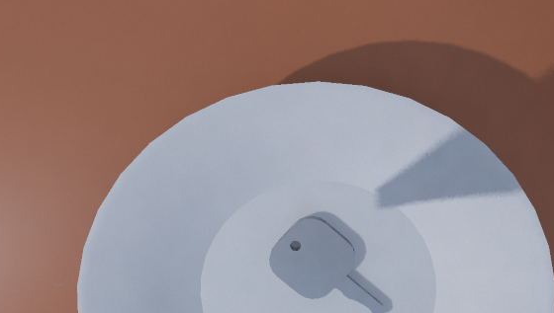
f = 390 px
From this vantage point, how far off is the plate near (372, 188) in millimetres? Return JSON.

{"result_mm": 139}

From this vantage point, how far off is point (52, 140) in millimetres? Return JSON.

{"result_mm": 154}

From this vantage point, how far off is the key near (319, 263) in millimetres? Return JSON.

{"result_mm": 144}

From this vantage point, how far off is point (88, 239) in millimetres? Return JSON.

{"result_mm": 135}

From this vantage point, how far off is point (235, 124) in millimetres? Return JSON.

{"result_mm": 126}

